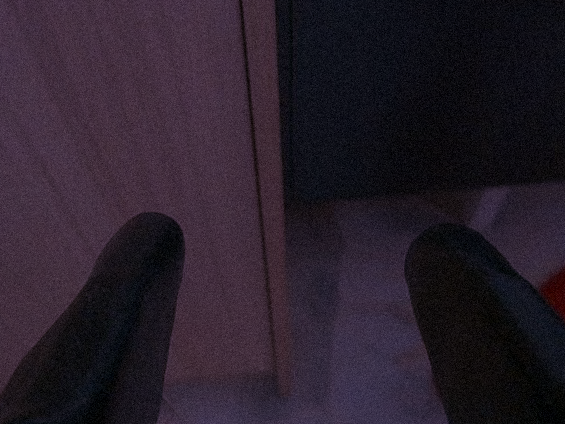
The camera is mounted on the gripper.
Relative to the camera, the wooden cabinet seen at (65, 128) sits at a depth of 27.0 cm.
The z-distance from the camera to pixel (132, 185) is 31.2 cm.
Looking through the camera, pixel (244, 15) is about 23.1 cm away.
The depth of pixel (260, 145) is 29.5 cm.
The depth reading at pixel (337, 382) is 69.4 cm.
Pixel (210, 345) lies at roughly 51.9 cm from the camera.
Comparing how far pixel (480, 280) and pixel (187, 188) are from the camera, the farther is pixel (187, 188).
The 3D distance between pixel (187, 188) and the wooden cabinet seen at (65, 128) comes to 8.6 cm.
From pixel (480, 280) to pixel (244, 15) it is 19.4 cm.
